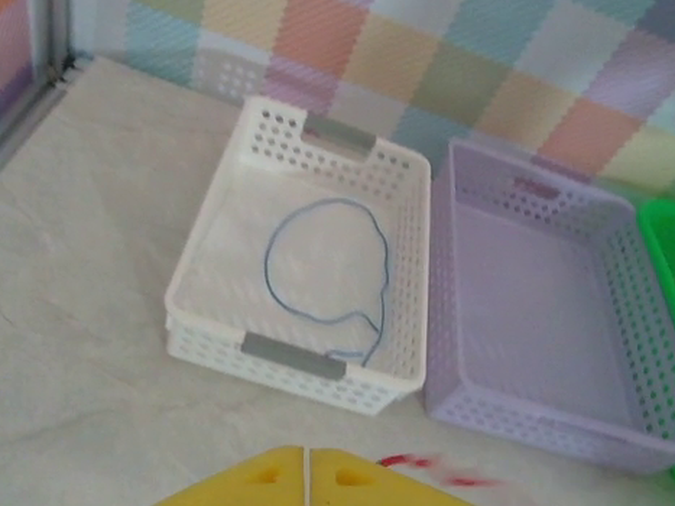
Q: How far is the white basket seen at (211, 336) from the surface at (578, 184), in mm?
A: Roughly 503 mm
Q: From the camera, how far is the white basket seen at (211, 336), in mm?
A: Roughly 410 mm
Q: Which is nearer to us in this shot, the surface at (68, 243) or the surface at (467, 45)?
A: The surface at (68, 243)
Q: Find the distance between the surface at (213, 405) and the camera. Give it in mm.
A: Roughly 457 mm
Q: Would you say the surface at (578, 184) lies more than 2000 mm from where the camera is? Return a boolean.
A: False
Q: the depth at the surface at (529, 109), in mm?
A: Roughly 689 mm
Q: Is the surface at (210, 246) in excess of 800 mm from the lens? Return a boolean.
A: False
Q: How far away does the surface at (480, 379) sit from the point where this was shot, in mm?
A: Roughly 568 mm
